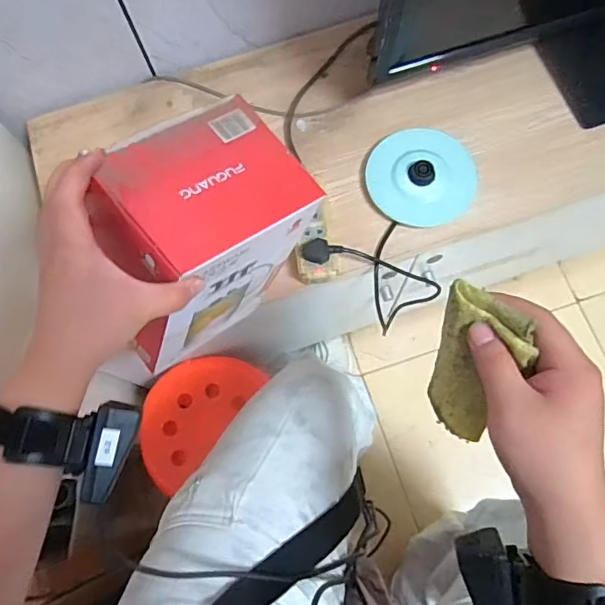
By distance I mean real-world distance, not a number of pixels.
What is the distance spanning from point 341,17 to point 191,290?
0.65 meters

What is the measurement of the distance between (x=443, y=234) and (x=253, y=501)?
45.6 cm

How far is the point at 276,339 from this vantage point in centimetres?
108.1

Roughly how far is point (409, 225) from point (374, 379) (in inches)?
19.48

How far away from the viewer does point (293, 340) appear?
1106 millimetres

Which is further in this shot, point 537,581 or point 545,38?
point 545,38

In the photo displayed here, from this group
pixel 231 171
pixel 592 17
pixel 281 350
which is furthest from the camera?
pixel 281 350

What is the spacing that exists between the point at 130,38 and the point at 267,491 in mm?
650

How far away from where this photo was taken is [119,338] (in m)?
0.38

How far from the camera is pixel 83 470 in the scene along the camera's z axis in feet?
1.22

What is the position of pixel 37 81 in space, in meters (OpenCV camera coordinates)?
(-0.394, -0.330, 0.784)

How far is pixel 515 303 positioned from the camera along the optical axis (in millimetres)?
336

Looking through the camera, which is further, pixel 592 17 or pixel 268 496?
pixel 592 17

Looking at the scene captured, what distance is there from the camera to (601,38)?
0.77 meters

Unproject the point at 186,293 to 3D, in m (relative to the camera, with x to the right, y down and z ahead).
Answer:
(-0.087, -0.007, 0.393)

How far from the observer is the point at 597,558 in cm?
28.9

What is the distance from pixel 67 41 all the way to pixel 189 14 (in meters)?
0.18

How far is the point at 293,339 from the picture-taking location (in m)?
1.10

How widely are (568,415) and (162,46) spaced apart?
766 mm

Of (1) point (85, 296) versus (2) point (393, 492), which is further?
(2) point (393, 492)

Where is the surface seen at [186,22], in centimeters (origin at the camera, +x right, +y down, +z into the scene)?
(-17.1, -41.2, 77.5)

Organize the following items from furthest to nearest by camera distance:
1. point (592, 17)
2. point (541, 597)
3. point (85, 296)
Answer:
point (592, 17) > point (85, 296) > point (541, 597)

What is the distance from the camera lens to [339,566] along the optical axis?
0.51 m
